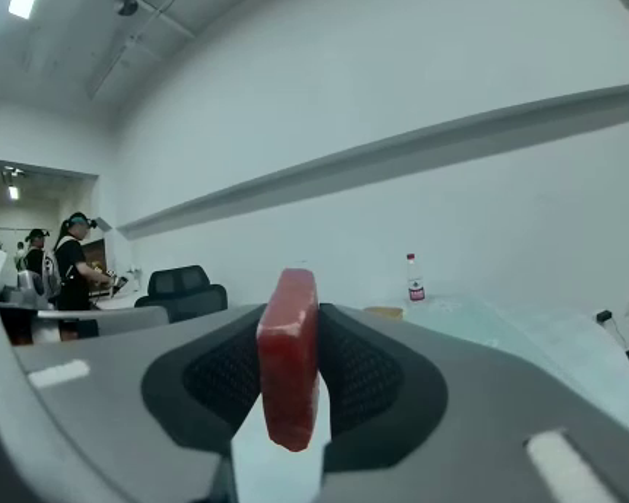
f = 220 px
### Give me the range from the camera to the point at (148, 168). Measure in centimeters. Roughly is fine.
164 centimeters.

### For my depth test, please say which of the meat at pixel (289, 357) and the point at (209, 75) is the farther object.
The point at (209, 75).

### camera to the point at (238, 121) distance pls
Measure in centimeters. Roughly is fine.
115 centimeters.

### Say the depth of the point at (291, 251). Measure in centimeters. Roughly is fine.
129 centimeters.

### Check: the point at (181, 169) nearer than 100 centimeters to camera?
No.

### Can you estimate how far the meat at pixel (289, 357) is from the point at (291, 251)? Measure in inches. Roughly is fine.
48 inches.

